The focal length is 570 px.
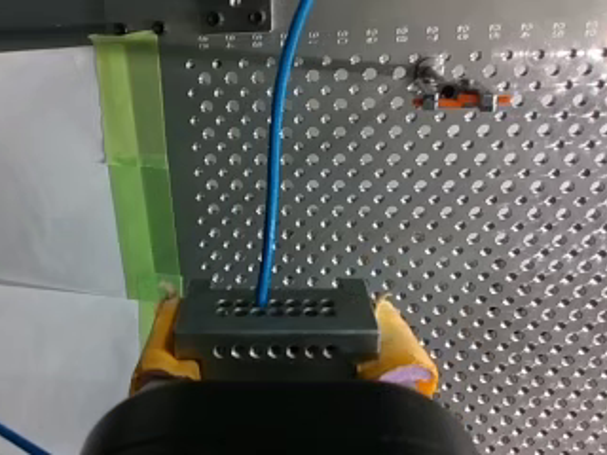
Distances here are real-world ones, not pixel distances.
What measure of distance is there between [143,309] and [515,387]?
12.51 inches

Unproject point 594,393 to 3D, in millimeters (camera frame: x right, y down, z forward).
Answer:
(232, 133, 471)

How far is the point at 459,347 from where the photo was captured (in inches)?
18.51

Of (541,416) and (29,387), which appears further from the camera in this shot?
(29,387)

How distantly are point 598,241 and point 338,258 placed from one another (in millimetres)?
188

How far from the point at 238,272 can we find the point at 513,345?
0.746 feet

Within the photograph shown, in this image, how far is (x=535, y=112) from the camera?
1.342 ft

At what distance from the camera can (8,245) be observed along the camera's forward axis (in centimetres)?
48.9

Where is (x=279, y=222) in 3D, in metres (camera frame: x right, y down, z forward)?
(-0.019, -0.004, 0.452)

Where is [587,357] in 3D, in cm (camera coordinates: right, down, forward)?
(22.1, 10.2, 46.1)

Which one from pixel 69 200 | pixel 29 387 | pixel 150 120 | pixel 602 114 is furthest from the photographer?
pixel 29 387

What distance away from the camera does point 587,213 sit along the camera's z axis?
42.6 cm

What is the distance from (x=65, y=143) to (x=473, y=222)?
12.72 inches

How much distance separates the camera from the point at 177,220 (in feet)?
1.508

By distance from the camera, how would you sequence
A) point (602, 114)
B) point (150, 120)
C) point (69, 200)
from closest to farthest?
point (602, 114) < point (150, 120) < point (69, 200)

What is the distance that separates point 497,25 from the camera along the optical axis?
392 millimetres

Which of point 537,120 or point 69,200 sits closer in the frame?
point 537,120

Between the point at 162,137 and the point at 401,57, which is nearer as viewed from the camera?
the point at 401,57

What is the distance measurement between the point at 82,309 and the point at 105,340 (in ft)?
0.114

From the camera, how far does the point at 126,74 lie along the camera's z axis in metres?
0.426

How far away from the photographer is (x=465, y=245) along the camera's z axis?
0.442 metres

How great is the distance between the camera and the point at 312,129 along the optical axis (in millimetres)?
426
